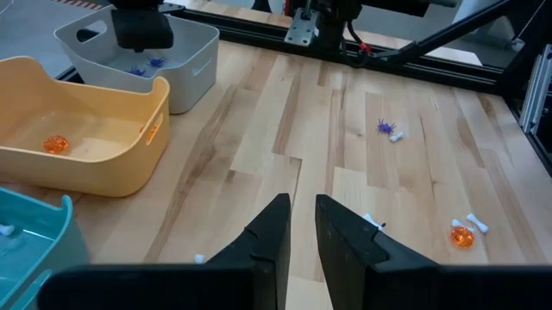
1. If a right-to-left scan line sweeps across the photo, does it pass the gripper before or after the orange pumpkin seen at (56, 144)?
Before
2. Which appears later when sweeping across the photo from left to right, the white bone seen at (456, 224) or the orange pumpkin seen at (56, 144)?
The white bone
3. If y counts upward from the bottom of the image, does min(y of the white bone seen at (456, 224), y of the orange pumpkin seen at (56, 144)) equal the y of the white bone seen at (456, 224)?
Yes
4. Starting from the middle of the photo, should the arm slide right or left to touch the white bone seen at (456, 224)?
Right
